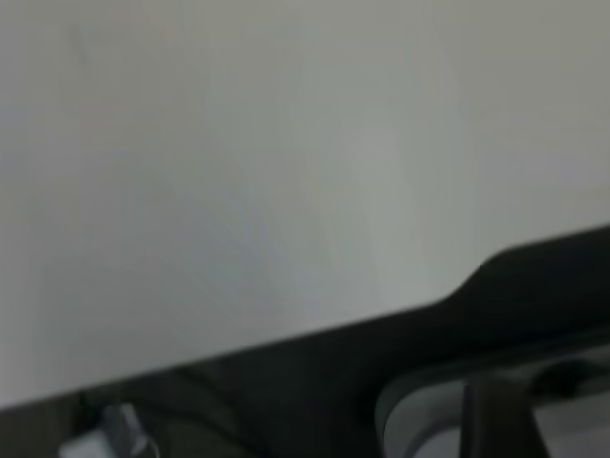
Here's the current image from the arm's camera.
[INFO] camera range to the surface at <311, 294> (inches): 20
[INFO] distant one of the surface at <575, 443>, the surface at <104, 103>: surface at <575, 443>
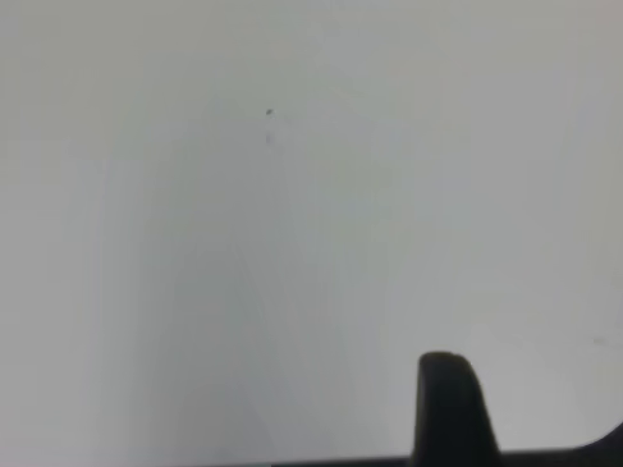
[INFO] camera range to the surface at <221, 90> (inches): 22
